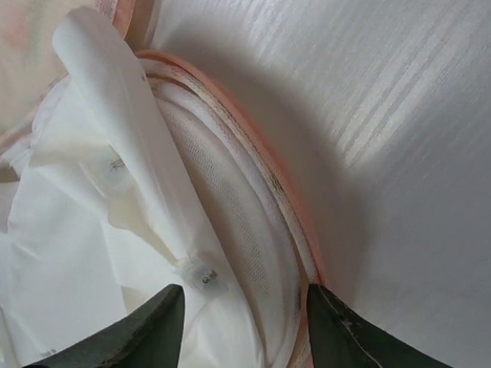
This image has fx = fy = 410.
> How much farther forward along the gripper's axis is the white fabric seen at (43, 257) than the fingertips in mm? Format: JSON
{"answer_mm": 41}
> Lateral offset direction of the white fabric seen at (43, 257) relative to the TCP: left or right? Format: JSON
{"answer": "left"}
